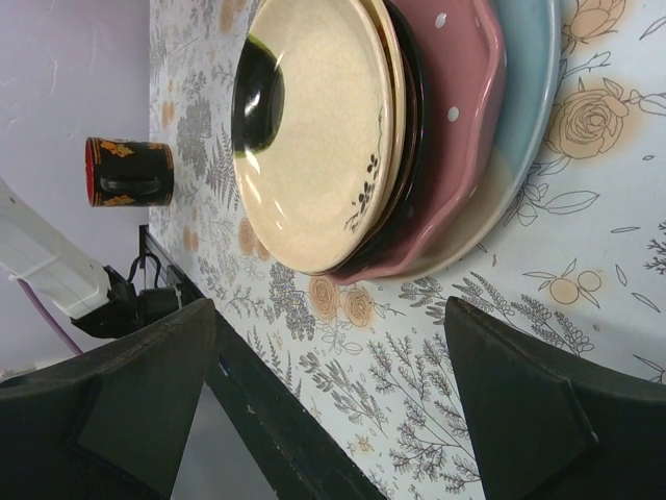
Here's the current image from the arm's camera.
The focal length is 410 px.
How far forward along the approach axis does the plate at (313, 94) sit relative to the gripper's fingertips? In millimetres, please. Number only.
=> 130
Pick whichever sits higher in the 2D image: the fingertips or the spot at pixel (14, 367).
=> the fingertips
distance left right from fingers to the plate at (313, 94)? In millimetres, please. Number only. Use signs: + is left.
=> 10
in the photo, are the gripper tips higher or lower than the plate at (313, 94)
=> lower
